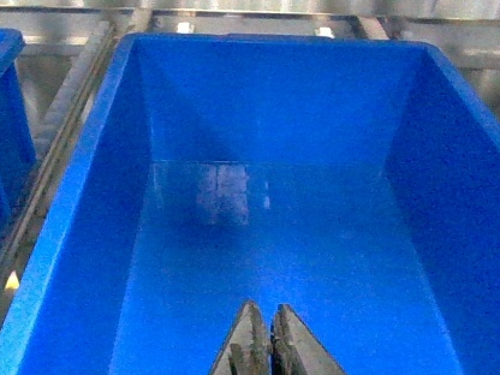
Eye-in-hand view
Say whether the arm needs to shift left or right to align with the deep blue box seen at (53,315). left
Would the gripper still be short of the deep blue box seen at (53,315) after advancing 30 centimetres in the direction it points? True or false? false
